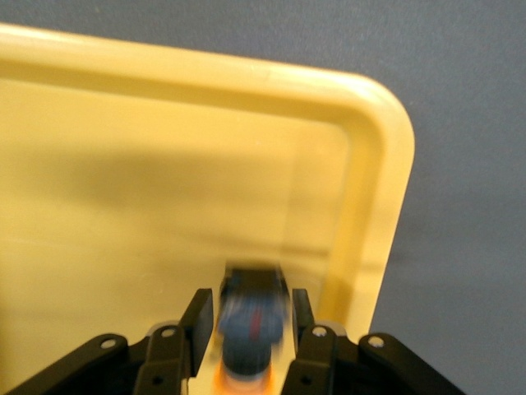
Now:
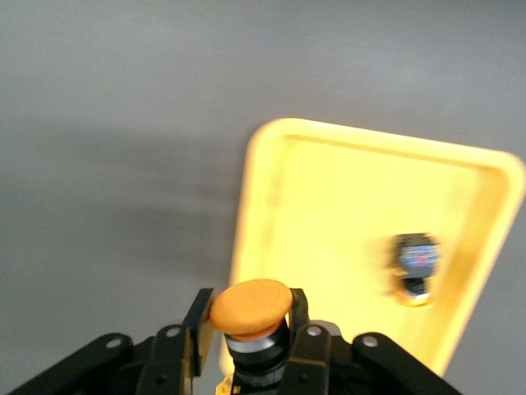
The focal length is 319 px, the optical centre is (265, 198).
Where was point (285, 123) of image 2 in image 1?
out of view
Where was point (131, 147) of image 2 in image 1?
out of view
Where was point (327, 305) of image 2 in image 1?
hidden
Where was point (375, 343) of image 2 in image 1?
on the gripper
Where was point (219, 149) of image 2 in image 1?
out of view
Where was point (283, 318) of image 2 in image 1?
moved
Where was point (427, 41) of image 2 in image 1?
out of view
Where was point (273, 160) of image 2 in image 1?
out of view
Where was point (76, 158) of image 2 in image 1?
out of view
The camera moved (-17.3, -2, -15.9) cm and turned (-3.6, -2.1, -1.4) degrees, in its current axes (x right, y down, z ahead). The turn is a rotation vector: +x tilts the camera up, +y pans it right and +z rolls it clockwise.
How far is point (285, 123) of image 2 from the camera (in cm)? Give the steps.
Same point in image 1: out of view, so can't triangulate
Depth by eye ~ 28.9 cm
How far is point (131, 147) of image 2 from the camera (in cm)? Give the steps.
Same point in image 1: out of view, so can't triangulate
Depth by eye ~ 33.2 cm
